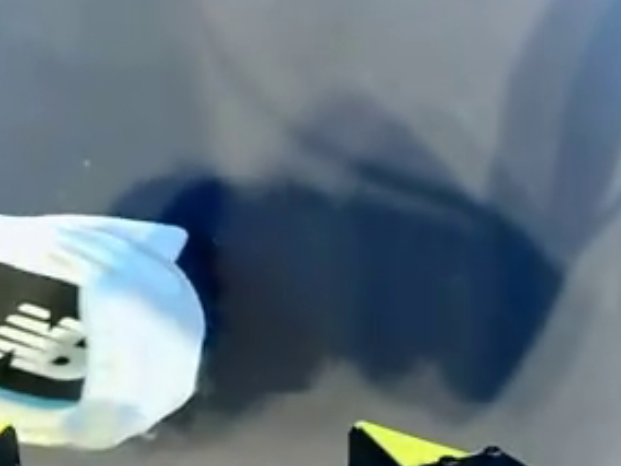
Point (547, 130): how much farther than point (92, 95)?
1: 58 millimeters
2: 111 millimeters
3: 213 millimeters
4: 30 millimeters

1

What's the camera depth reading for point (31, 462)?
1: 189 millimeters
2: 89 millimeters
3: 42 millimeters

1

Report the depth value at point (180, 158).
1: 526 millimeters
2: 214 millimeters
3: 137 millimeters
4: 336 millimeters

2

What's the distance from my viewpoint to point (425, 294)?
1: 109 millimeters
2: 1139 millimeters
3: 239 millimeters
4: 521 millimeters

3

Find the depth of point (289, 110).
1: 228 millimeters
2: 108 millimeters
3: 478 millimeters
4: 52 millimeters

1

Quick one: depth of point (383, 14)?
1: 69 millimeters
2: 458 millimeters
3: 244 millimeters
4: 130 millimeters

3

